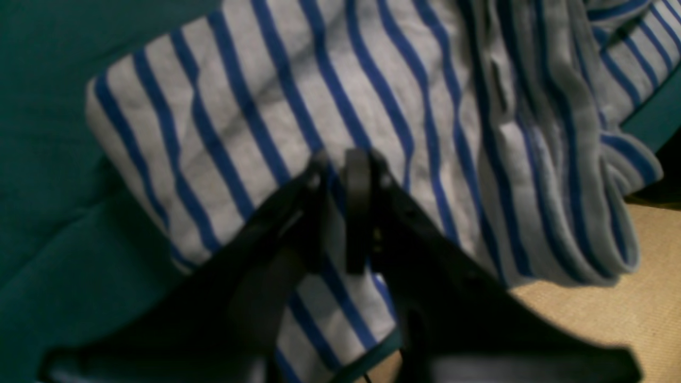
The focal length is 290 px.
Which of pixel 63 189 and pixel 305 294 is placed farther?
pixel 63 189

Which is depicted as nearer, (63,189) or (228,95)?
(228,95)

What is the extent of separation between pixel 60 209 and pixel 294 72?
153 millimetres

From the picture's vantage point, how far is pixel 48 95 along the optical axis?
0.158 m

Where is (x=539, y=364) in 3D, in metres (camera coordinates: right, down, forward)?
(0.029, 0.025, 0.040)

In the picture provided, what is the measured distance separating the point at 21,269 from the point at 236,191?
0.495ft

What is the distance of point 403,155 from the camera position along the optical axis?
0.130m

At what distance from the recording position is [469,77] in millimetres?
136

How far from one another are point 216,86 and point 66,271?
0.142 m

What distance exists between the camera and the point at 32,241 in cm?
16.3

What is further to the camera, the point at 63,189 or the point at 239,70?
the point at 63,189

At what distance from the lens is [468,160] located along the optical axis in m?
0.138

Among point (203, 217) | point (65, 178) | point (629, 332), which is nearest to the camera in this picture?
point (203, 217)

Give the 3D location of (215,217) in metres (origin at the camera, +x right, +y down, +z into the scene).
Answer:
(-0.051, 0.011, 0.120)

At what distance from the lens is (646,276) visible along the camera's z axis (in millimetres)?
910

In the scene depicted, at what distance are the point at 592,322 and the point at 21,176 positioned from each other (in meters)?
1.337

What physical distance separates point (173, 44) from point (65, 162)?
99mm

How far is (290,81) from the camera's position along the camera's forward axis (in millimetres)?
126

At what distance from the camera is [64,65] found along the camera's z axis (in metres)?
0.157

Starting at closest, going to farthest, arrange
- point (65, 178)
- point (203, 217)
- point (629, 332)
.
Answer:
point (203, 217) → point (65, 178) → point (629, 332)

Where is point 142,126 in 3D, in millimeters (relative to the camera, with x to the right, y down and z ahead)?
(-83, -27, 123)

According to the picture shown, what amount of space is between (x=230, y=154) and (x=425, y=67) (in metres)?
0.095

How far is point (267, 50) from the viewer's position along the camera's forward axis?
4.76 inches
